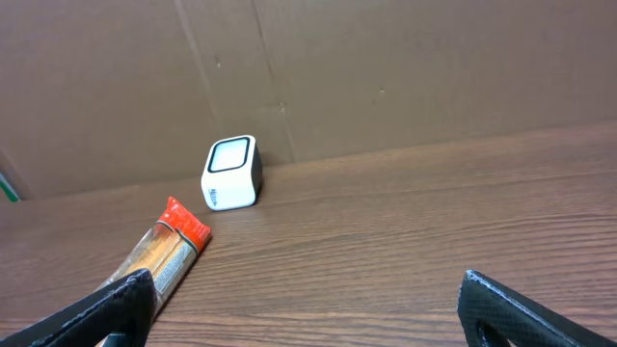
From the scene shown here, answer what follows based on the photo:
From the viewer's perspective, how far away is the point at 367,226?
413 mm

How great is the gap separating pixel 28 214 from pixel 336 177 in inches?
29.27

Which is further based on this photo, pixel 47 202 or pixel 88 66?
pixel 47 202

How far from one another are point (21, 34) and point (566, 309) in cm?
99.3

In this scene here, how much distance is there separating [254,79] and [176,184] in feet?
0.964

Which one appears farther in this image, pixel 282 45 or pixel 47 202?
pixel 47 202

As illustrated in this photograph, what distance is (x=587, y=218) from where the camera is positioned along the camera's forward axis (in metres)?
0.339

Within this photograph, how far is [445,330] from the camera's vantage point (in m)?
0.262

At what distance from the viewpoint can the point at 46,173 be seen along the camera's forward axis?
32.32 inches

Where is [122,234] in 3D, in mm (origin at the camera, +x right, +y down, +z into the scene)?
(-319, 109, 542)

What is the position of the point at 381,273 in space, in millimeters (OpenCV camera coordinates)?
(81, 108, 335)

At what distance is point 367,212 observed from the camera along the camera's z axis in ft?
1.450

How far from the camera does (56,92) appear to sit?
0.703m

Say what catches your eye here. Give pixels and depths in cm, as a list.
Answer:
- brown cardboard wall (387, 66): 55.4 cm

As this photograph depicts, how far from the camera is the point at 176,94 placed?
2.135 ft

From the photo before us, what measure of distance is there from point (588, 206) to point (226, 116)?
0.593 metres

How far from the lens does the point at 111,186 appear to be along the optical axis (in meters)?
0.796

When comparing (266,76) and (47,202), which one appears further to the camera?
(47,202)
